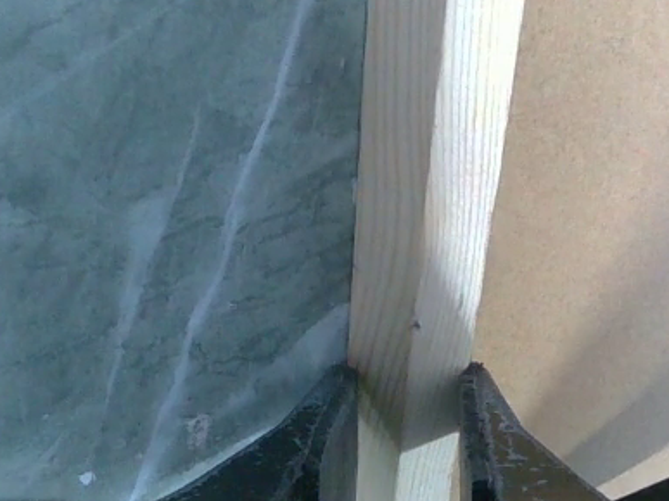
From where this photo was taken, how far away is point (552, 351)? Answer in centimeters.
17.6 cm
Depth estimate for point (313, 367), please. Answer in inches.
5.8 in
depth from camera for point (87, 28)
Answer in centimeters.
10.2 cm
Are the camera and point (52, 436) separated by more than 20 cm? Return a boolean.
False
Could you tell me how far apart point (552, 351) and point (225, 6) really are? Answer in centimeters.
11.2 cm
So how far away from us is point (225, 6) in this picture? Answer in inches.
4.3 in
